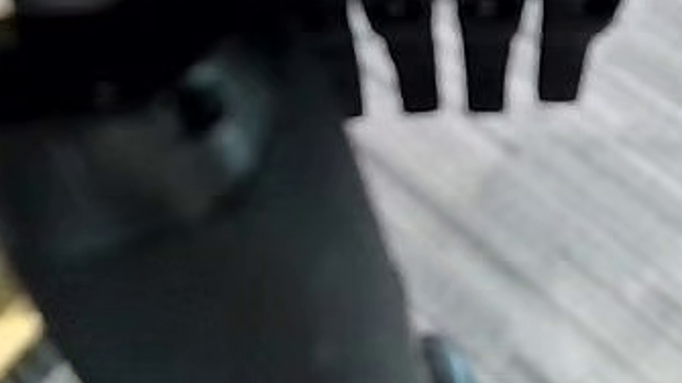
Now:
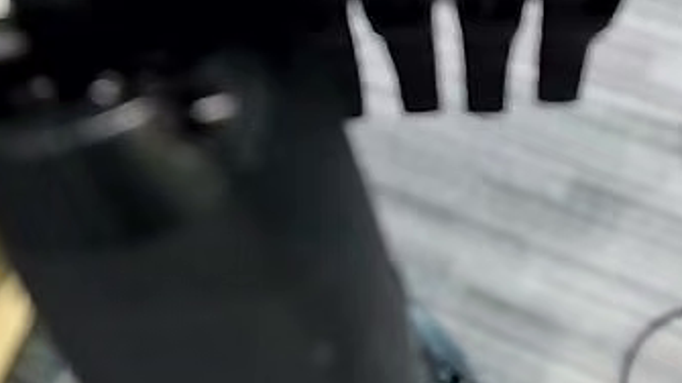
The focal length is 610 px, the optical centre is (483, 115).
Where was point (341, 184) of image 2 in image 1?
on the gripper
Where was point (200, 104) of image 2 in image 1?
on the gripper
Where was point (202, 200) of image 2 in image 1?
on the gripper
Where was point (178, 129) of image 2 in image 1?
on the gripper
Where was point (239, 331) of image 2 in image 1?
on the gripper
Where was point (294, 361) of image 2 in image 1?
on the gripper
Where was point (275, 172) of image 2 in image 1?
on the gripper
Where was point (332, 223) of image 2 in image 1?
on the gripper
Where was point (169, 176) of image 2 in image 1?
on the gripper
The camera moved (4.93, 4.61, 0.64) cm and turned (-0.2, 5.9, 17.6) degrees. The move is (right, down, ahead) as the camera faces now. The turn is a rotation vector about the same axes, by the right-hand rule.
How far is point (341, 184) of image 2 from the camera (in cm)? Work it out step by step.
In image 1: it moves with the camera, so can't triangulate
Depth by eye ≈ 6.9 cm
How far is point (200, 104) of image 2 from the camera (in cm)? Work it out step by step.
In image 1: it moves with the camera, so can't triangulate
Depth by eye ≈ 5.5 cm
